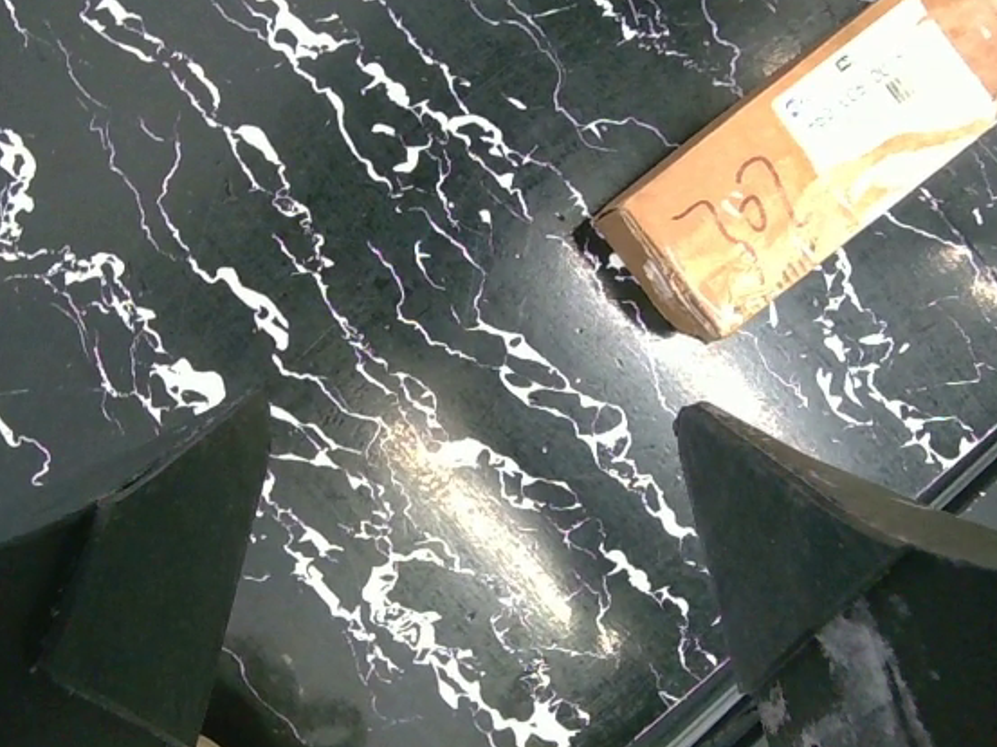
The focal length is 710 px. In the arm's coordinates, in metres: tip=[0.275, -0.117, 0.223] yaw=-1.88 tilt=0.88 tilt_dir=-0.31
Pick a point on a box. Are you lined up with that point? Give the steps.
Box: pixel (765, 193)
Spot straight below the gripper: (479, 370)
Error right in the picture ≈ 0.117 m
Error up in the picture ≈ 0.077 m
Picture right, in the arm's axes = (cos(yaw), sin(yaw)) = (cos(-1.88), sin(-1.88)) = (-0.304, -0.953)
Picture up, in the arm's axes = (-sin(yaw), cos(yaw)) = (0.953, -0.304)
Move = error right · picture right + error up · picture up = 0.117 · (-0.304, -0.953) + 0.077 · (0.953, -0.304) = (0.038, -0.135) m
Goal = tip + move = (0.275, -0.117) + (0.038, -0.135) = (0.313, -0.252) m
Distance to move = √(0.038² + (-0.135)²) = 0.140 m
Lined up (within 0.02 m)? 0.140 ≥ 0.02, so no
